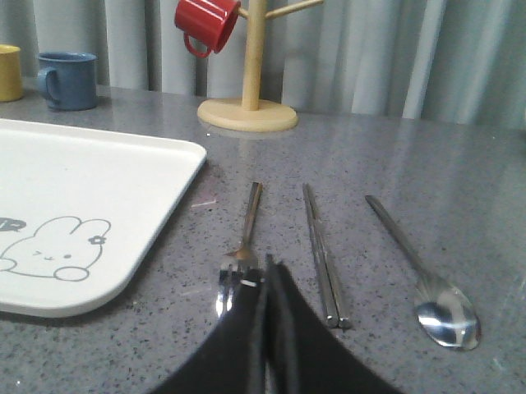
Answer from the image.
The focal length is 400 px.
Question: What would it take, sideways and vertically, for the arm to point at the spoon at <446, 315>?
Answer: 10.6 cm to the right, 8.5 cm down

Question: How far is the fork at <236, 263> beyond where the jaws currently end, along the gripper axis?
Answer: Roughly 13.2 cm

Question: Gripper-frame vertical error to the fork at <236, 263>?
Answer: 6.8 cm down

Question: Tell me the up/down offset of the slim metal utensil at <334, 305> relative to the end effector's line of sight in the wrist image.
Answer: 8.0 cm down

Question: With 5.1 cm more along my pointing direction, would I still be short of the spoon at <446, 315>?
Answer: Yes

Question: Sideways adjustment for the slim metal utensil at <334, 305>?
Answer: 4.1 cm to the right

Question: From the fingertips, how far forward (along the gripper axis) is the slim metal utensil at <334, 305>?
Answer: Roughly 10.5 cm

